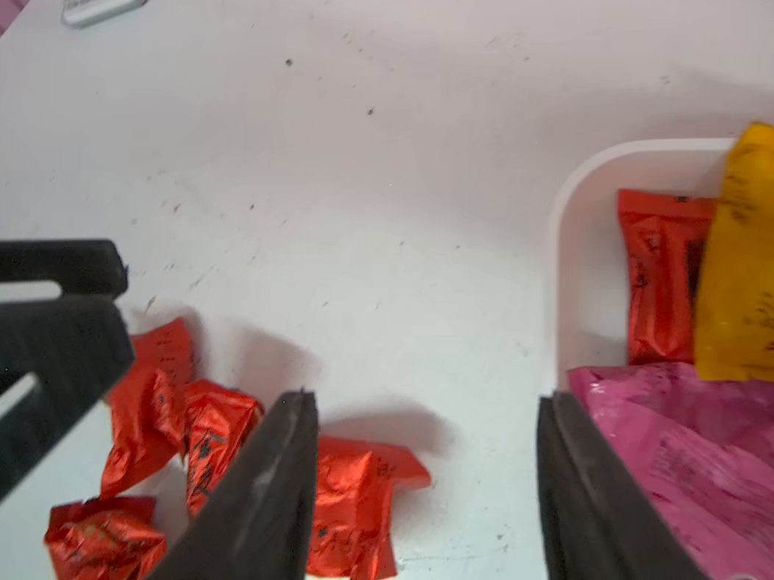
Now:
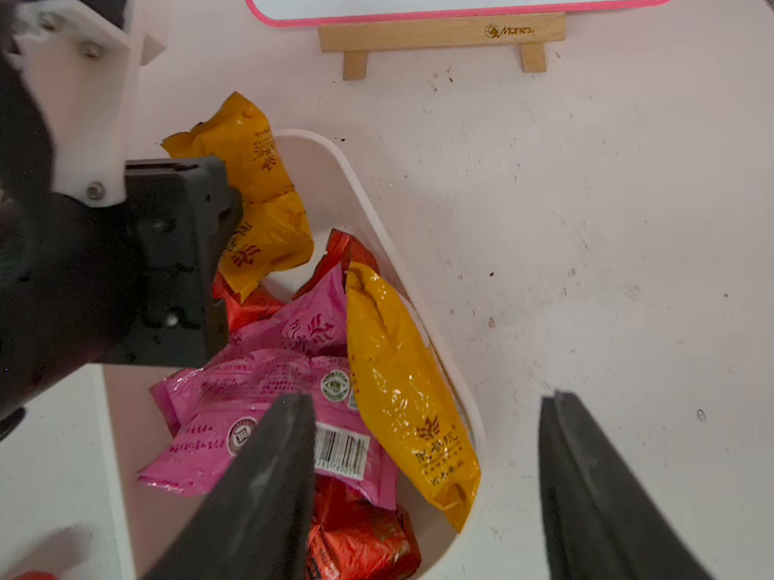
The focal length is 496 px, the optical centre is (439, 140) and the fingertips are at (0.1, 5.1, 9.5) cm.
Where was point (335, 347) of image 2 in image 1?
out of view
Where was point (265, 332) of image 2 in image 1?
[747, 426]
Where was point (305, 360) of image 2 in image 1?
out of view
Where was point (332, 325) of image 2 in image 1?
out of view
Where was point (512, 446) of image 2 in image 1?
out of view
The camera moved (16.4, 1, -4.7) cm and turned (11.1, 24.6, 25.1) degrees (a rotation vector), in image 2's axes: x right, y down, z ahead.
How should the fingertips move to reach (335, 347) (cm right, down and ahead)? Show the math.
Match in image 1: out of view, so can't triangulate
Depth by eye: about 27.4 cm
Right of the camera: about -5.7 cm
Down from the camera: about 10.7 cm
From the fingertips = (right, down, depth) - fingertips = (-5.7, 10.7, 27.4) - (0.1, 5.1, 9.5) = (-5.8, 5.6, 17.9) cm
Between the fingers? no
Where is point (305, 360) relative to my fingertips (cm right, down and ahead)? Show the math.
Match in image 1: out of view, so can't triangulate
Depth by eye: about 25.6 cm
Right of the camera: about -6.9 cm
Down from the camera: about 10.6 cm
From the fingertips = (right, down, depth) - fingertips = (-6.9, 10.6, 25.6) - (0.1, 5.1, 9.5) = (-7.0, 5.5, 16.1) cm
Between the fingers? no
